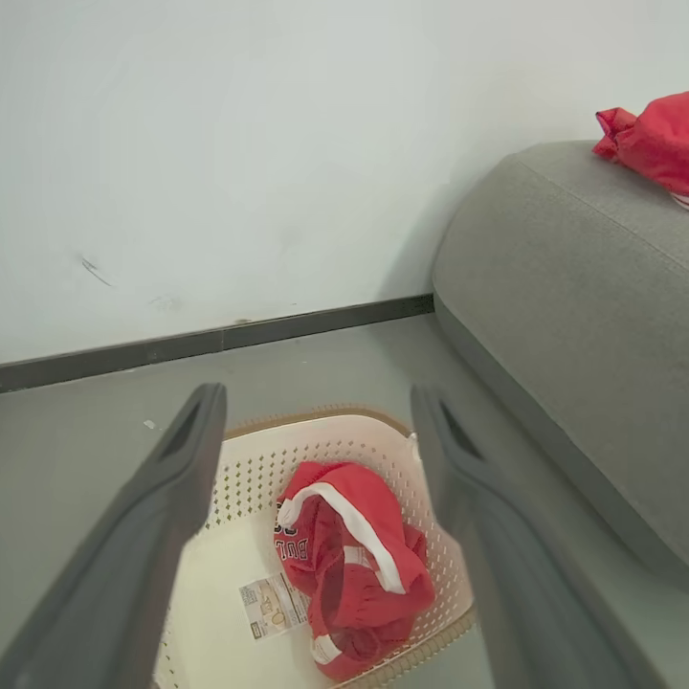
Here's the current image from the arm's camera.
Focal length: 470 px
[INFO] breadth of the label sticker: 60 millimetres
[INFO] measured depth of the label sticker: 474 millimetres
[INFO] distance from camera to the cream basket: 433 millimetres
